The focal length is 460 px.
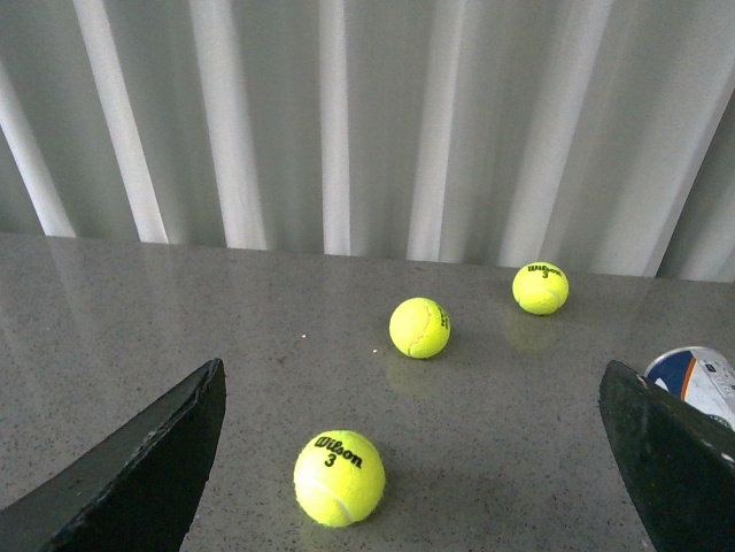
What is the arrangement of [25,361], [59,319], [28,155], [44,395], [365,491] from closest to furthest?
[365,491] < [44,395] < [25,361] < [59,319] < [28,155]

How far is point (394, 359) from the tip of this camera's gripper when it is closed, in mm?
418

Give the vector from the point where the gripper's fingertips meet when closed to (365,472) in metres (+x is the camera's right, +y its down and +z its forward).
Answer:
(-0.010, 0.114, 0.225)

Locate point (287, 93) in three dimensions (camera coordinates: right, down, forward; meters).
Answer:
(-0.108, -0.257, 0.621)

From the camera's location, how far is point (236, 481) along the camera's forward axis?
37.4cm

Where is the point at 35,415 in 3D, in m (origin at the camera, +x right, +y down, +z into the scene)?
(-0.308, 0.123, 0.422)

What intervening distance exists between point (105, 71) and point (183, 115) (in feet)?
0.343

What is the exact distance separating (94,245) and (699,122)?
0.872 m

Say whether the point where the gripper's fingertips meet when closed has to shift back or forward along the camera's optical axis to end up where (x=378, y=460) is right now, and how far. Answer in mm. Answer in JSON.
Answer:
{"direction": "forward", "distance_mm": 243}

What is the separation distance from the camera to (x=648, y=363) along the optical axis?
1.744ft

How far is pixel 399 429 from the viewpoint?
0.428m

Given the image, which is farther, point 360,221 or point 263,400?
point 360,221

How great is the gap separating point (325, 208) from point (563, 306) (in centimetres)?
36.9

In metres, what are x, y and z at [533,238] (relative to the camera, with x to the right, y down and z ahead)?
(0.249, -0.066, 0.685)

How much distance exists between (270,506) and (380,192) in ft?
1.502

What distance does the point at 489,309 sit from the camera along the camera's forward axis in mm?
613

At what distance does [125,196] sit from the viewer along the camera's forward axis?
0.718 m

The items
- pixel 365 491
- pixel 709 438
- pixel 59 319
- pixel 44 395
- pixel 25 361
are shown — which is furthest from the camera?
pixel 59 319

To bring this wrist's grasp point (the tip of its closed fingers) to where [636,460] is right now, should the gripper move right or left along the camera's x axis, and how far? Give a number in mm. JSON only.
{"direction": "right", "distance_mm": 43}

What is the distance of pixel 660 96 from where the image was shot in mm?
579

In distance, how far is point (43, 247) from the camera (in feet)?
2.302

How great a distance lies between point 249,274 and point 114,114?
28.1 cm

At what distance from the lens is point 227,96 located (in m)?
0.596

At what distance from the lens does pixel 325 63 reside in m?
0.572

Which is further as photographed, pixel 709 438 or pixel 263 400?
pixel 263 400

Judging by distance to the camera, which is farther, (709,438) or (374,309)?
(374,309)

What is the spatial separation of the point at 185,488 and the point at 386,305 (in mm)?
531
